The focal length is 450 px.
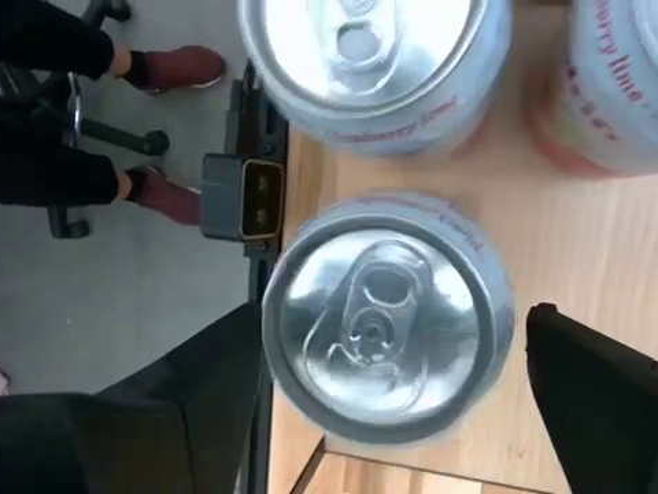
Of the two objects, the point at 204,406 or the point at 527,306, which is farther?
the point at 527,306

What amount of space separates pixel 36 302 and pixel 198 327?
0.60 meters

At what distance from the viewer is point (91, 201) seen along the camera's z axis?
1.13m

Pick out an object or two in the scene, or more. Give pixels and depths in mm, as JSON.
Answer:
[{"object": "silver-topped pink can", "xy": [387, 330], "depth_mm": 95}]

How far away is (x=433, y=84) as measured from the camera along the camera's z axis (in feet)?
0.31

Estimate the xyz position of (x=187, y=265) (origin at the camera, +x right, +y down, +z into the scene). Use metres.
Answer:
(-0.394, 0.052, 1.256)

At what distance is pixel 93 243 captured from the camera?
1.35m

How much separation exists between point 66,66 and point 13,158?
0.25 metres

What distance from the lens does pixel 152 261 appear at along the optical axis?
1.29 m

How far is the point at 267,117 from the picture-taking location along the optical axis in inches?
10.85

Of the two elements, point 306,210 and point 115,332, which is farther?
point 115,332

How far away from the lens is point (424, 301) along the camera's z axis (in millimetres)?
93

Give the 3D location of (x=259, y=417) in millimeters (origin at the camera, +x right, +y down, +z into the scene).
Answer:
(-48, 120, 312)

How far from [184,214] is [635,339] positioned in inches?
45.96

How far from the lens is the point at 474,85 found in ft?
0.33

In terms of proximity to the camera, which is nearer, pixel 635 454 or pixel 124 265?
pixel 635 454

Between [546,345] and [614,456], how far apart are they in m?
0.02

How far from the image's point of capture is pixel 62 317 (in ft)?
4.68
